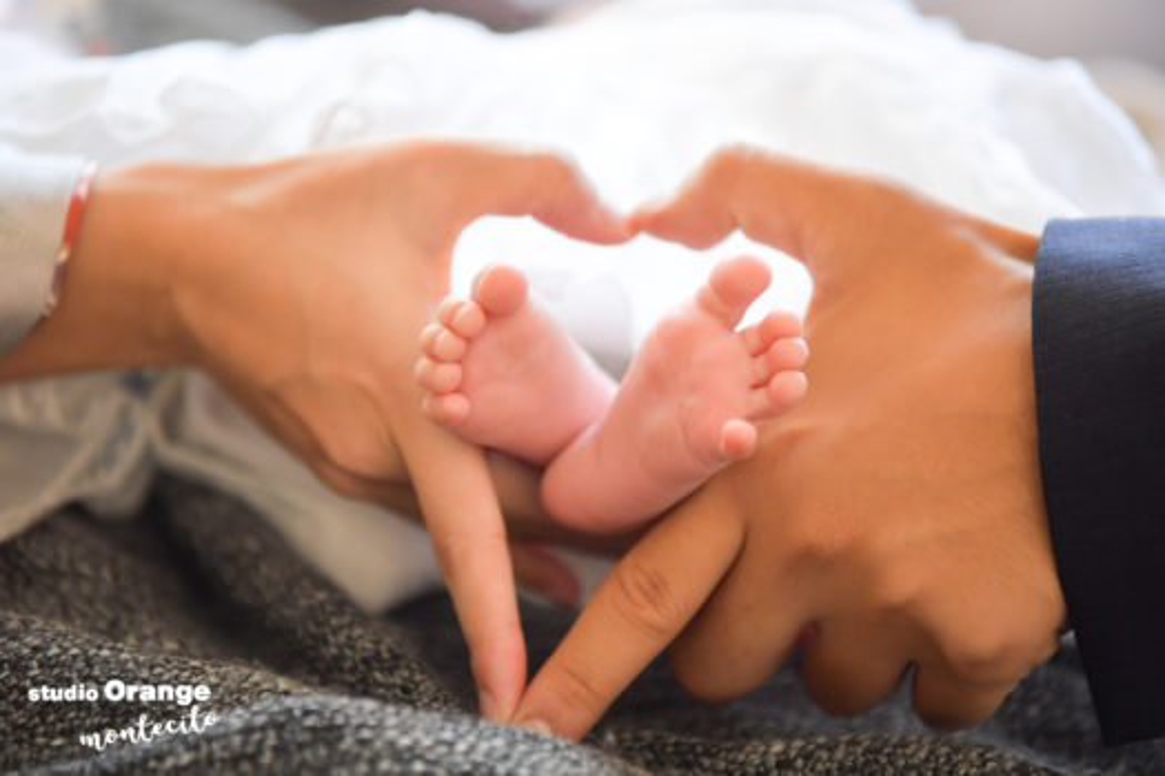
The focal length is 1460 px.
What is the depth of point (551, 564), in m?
0.402
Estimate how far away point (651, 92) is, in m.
0.460
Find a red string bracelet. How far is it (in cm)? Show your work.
Location: (69, 231)
Edge pixels: (47, 315), (89, 162)
Size in pixels = √((89 − 47)² + (315 − 162)²) = 159 px
Actual size ≈ 4.2 cm
Depth = focal length × actual size ÷ size in pixels = 1460 × 4.2 ÷ 159 = 38.6 cm
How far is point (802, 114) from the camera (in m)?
0.448
